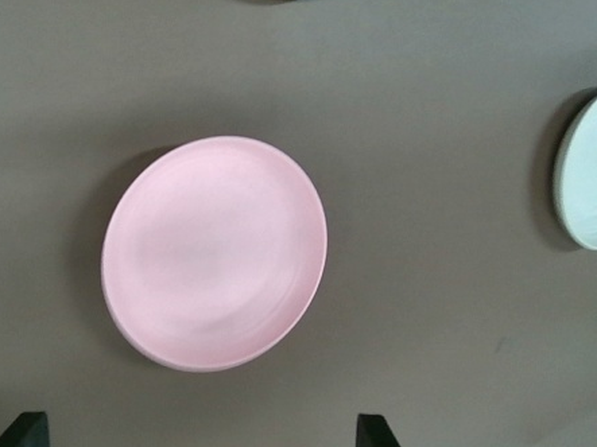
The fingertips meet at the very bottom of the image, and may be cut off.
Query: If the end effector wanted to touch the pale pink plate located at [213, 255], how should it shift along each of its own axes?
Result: 0.8 centimetres left; 3.1 centimetres up; 29.2 centimetres forward
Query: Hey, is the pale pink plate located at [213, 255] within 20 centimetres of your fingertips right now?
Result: No
